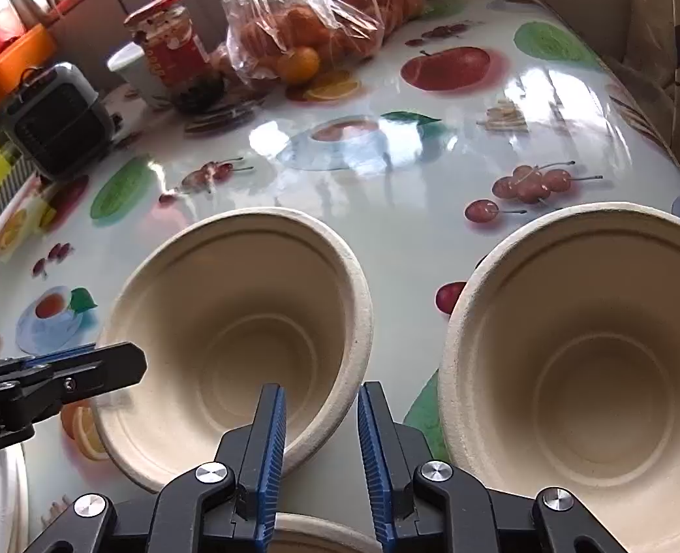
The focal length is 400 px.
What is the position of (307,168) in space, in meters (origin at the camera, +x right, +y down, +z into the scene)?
(-0.022, -0.077, 0.278)

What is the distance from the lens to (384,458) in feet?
0.28

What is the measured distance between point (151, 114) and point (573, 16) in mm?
618

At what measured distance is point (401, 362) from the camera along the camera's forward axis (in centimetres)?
17.9

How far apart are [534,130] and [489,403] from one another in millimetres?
196

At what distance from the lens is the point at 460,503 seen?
6.7 centimetres

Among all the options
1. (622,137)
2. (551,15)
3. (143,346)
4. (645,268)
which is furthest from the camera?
(551,15)

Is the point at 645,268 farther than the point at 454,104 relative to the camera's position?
No

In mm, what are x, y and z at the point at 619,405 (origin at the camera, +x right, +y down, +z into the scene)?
(116, 51, 130)

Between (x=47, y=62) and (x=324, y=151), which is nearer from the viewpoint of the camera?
(x=324, y=151)

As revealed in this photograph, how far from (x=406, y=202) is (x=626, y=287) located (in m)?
0.14

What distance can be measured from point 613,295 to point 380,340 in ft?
0.36

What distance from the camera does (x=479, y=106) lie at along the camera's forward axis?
267mm

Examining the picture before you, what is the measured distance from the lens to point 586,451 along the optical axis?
4.94 inches

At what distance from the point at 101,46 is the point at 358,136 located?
0.66 metres

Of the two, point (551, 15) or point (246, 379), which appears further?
point (551, 15)

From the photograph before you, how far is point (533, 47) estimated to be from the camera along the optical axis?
29.0 cm

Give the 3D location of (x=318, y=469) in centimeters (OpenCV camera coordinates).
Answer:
(-0.8, 8.3, 15.9)

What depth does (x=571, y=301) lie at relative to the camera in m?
0.14

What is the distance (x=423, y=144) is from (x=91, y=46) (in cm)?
72.9

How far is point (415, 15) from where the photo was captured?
401 mm

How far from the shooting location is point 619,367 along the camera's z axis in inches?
5.40

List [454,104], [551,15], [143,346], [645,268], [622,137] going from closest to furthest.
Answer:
[645,268], [143,346], [622,137], [454,104], [551,15]
